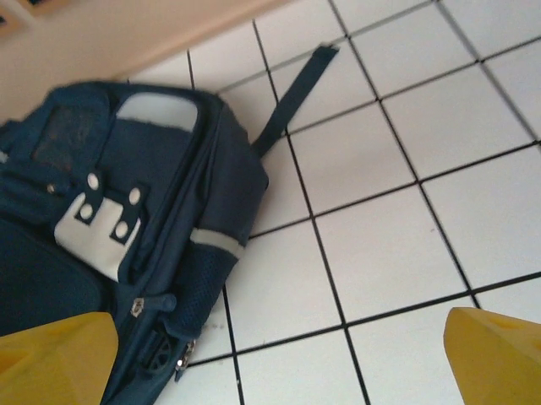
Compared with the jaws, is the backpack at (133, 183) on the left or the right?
left
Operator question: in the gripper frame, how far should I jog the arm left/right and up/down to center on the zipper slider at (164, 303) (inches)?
3.4 to the left / 4.5 down
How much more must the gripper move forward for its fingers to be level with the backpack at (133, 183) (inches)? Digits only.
9.1
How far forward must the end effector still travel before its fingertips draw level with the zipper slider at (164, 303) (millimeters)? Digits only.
134
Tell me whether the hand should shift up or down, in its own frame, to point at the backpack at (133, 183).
down
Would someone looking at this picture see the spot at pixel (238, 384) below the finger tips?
yes
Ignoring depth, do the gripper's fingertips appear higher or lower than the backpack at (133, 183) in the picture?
lower
